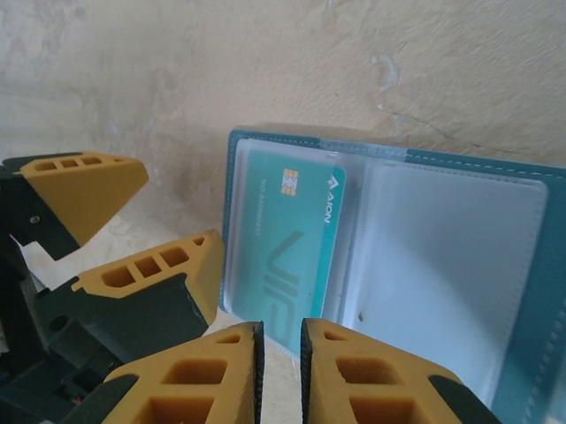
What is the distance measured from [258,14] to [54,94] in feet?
0.89

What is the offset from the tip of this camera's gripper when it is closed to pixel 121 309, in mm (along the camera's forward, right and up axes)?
(26, -56, -1)

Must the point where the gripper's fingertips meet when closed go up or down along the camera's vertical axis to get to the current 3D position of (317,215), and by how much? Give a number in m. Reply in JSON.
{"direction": "up", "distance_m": 0.031}

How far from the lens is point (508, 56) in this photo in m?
0.11

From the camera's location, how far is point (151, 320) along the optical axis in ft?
0.43

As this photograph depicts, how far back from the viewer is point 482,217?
110 millimetres

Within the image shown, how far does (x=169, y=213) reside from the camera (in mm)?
238

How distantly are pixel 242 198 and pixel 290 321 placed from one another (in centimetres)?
6.4

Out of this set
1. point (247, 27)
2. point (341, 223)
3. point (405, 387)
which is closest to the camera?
point (405, 387)

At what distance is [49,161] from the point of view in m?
0.20

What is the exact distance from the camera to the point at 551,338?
0.327 ft

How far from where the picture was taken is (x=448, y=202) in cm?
11.6

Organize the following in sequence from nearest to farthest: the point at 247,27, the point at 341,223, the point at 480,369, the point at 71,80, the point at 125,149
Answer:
the point at 480,369 → the point at 341,223 → the point at 247,27 → the point at 125,149 → the point at 71,80

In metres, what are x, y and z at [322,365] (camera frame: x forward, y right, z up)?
(0.067, 0.008, -0.030)

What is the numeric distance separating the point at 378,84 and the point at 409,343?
100mm

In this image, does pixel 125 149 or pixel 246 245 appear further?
pixel 125 149

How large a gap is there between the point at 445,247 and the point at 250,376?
8.3 centimetres

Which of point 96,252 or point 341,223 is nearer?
point 341,223

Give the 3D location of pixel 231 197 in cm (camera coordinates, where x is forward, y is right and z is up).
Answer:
(19.0, -2.7, 0.7)

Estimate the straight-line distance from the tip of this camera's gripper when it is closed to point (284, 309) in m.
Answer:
0.07

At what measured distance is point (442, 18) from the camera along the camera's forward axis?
4.68 inches

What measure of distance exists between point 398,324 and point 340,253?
1.36 inches

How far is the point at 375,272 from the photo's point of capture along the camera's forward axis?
0.444 feet

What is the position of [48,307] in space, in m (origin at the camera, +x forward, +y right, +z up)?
(0.118, -0.080, -0.034)

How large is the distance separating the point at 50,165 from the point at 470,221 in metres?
0.21

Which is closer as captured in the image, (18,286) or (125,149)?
(18,286)

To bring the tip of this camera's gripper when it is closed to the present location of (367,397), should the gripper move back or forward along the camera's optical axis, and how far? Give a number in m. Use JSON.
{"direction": "back", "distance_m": 0.035}
